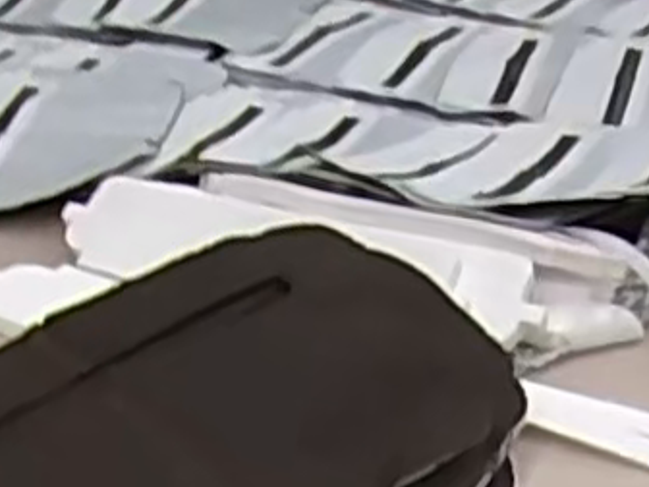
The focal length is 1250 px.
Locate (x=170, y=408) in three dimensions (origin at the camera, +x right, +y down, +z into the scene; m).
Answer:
(-0.049, 0.053, 0.397)

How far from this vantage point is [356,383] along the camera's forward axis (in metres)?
0.424

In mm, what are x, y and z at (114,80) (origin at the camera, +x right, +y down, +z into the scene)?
(-136, -105, 809)

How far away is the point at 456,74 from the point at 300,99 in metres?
0.161

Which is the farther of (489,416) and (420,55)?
(420,55)

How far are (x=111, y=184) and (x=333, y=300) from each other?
0.174 metres

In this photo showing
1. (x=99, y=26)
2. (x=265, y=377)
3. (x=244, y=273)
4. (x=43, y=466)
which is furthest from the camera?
(x=99, y=26)

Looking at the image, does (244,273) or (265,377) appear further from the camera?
(244,273)

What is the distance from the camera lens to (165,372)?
0.410 m

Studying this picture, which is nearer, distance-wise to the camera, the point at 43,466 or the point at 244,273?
the point at 43,466

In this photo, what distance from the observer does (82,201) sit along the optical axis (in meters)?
0.605

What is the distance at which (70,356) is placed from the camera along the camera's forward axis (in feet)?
1.373

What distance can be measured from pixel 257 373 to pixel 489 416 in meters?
0.080

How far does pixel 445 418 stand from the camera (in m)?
0.421

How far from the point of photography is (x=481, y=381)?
444mm

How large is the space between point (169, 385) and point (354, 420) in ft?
0.203

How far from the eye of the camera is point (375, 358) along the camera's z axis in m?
0.438

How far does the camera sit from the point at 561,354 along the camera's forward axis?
1.677 feet

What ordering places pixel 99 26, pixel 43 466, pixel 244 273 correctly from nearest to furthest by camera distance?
pixel 43 466, pixel 244 273, pixel 99 26

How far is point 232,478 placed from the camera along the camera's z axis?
381 millimetres

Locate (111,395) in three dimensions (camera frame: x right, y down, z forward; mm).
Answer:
(-69, 49, 399)

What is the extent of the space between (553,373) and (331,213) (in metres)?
0.116

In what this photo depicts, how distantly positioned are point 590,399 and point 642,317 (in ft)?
0.294
